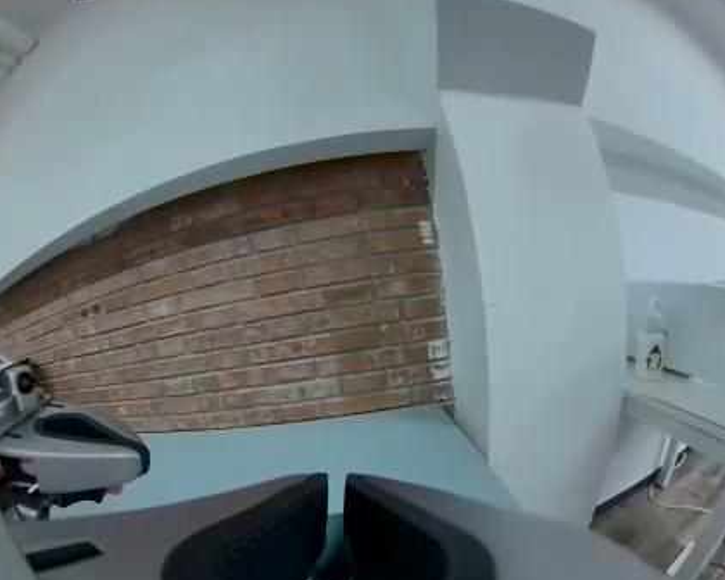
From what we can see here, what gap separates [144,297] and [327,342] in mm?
557

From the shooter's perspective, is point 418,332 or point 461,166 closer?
point 461,166

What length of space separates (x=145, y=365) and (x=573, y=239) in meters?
1.15

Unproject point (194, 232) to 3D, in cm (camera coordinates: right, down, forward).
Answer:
(-44.8, -17.2, 63.1)

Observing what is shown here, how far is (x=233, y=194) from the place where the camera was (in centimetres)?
63.9

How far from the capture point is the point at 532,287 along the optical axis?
0.47 meters

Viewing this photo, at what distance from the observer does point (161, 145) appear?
0.50 meters

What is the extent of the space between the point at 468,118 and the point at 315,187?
382 millimetres

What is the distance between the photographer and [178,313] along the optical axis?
62.0 cm

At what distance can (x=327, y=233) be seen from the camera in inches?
25.63

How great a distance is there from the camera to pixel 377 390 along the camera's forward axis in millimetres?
640

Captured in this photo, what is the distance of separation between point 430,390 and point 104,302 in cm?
102.7

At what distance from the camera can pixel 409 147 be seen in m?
0.61

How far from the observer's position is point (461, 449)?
429 mm

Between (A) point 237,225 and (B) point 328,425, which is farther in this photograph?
(A) point 237,225

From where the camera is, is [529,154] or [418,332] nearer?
[529,154]

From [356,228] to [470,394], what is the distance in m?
0.48

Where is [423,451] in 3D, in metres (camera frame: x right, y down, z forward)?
(0.127, 0.312, 0.444)

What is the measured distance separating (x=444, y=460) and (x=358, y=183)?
65.2 centimetres

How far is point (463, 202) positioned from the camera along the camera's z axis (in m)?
0.50

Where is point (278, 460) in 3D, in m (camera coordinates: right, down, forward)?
(-0.178, 0.360, 0.462)
